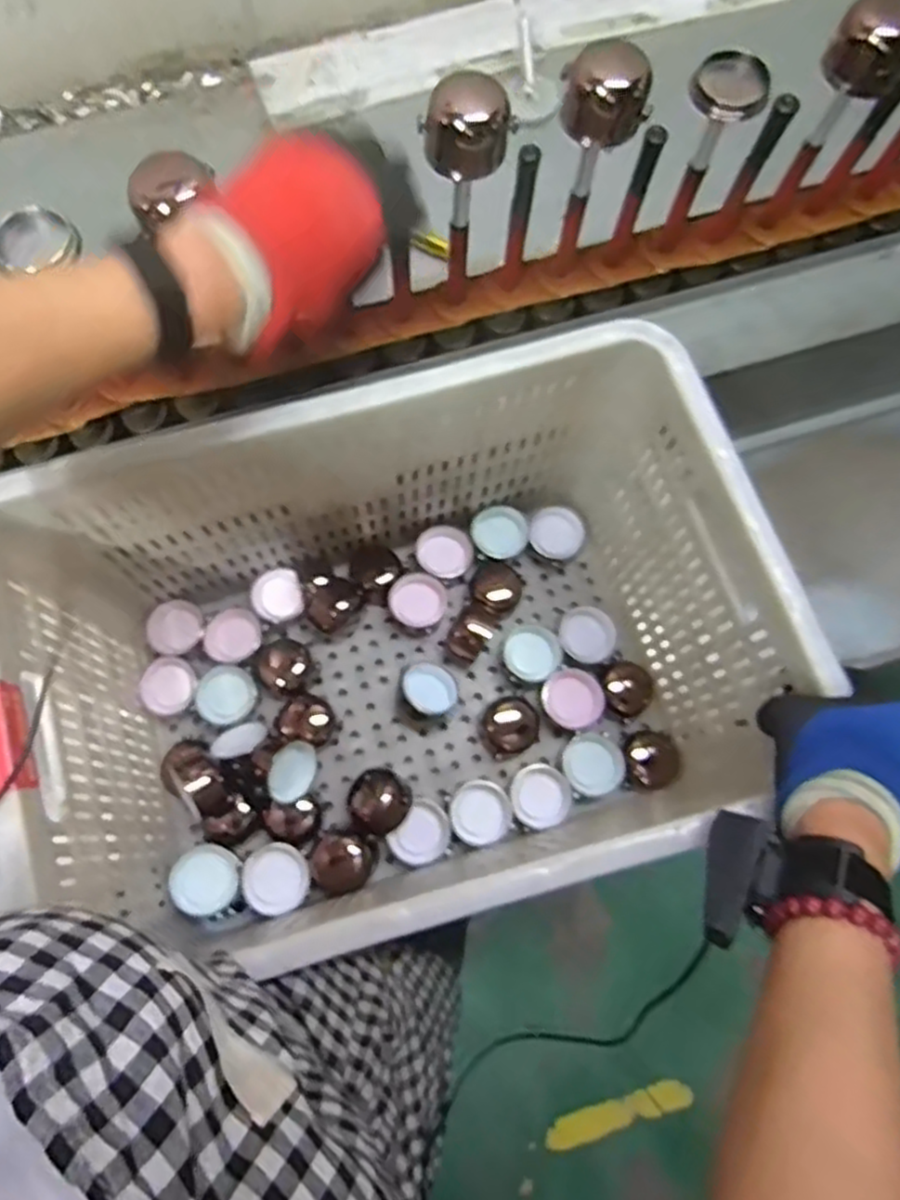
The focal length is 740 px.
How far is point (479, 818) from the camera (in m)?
0.70
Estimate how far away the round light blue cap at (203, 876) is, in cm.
65.4
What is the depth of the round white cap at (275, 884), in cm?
65.2
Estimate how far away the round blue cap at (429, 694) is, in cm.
73.4
